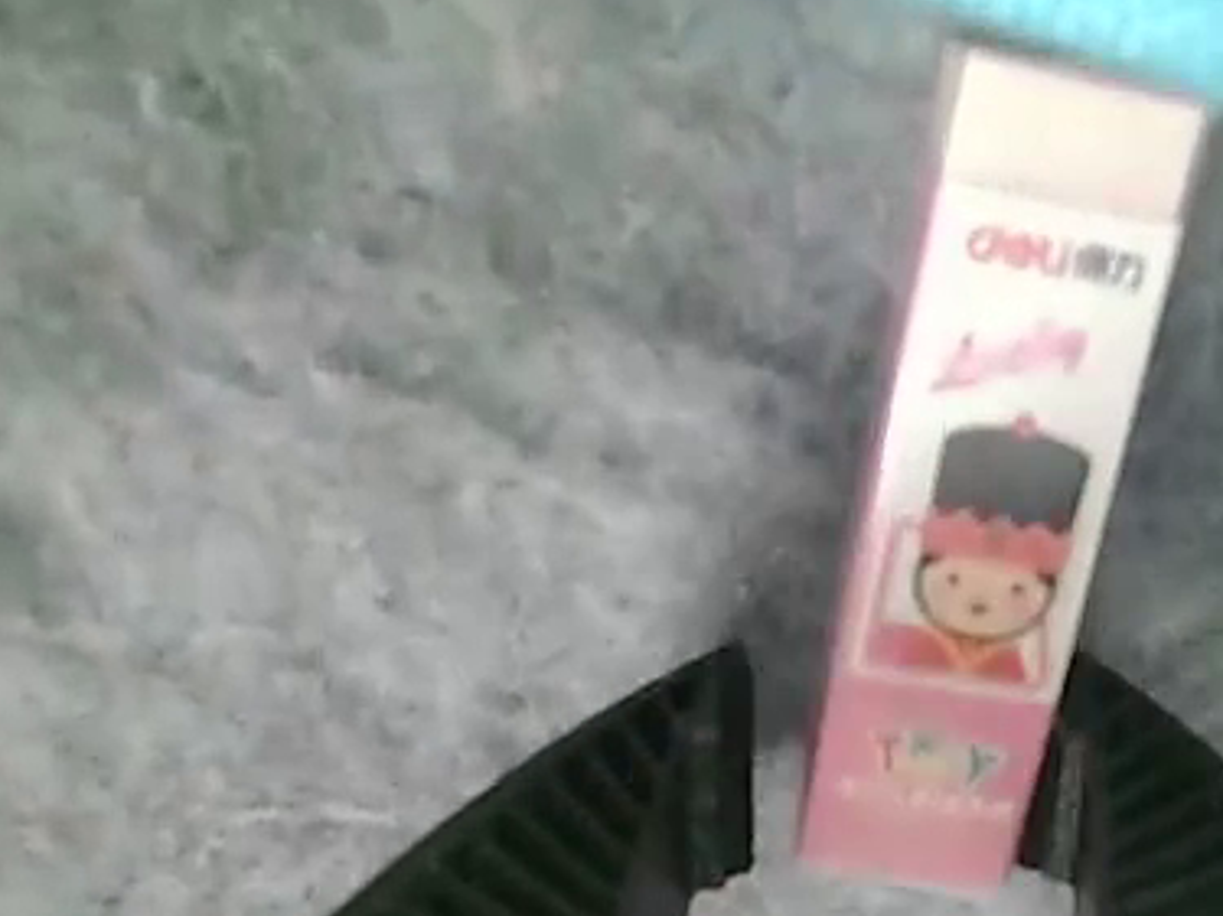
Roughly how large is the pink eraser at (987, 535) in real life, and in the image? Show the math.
Real span ~ 6.0 cm
Endpoints: (918, 880), (1081, 72)
Span in pixels = sqrt((1081 - 918)**2 + (880 - 72)**2) = 824 px
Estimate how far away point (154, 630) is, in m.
0.121
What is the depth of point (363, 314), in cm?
11.1
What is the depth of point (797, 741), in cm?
12.4
